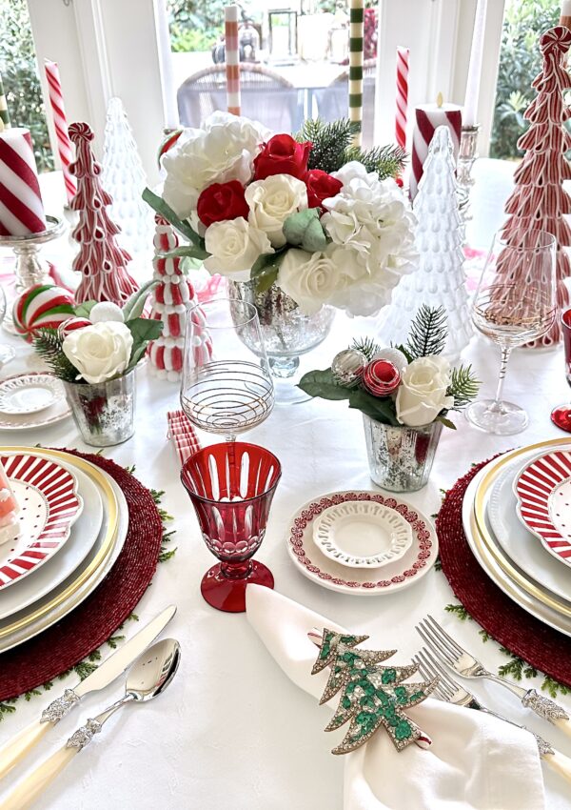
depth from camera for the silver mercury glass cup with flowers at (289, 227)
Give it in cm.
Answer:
Approximately 119 cm.
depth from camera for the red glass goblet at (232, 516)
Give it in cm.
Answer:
Approximately 105 cm.
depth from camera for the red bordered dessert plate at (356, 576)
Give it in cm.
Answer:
Approximately 110 cm.
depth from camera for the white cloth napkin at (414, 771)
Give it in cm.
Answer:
Approximately 90 cm.
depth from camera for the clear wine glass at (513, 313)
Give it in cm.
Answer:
Approximately 136 cm.
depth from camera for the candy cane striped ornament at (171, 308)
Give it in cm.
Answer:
Approximately 146 cm.
